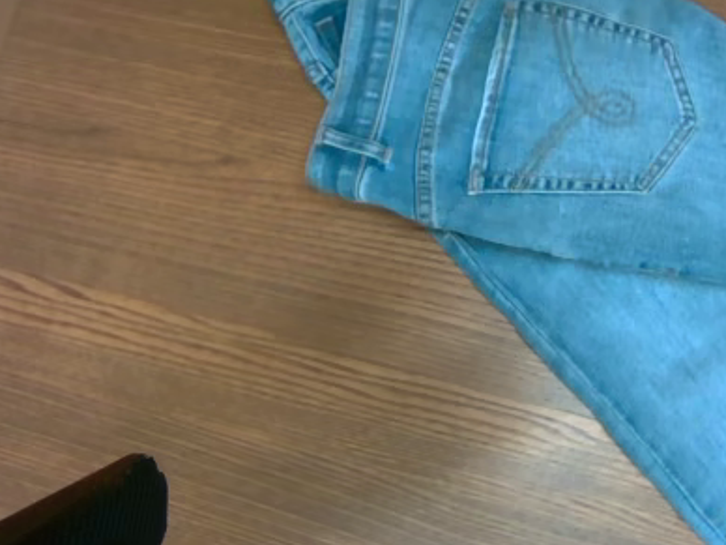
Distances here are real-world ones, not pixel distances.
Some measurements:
Based on this photo, what's the distance between the spot at column 64, row 75 and the spot at column 599, row 472? Reply in plain English.
=> About 50.0 centimeters, straight-line.
Tell me the distance from the viewpoint to the spot at column 292, row 201. Reply in plain English.
=> About 46.1 centimeters.
From the viewpoint of this shot, is the spot at column 150, row 176 under 100 centimeters away?
=> Yes
How much distance separates the camera from the spot at column 517, row 111? Reply in plain English.
=> About 40.5 centimeters.
The spot at column 64, row 75 — depth? Reply in plain English.
=> 51.4 centimeters, roughly.
Give the depth of the spot at column 384, row 145 relative to the camera. Reply in plain English.
=> Roughly 42.7 centimeters from the viewpoint.
Is the spot at column 599, row 472 more in the foreground than the spot at column 266, row 272?
=> Yes
Next, the distance between the spot at column 384, row 145 and the spot at column 517, row 111. Reply in plain English.
=> Just about 9.5 centimeters.
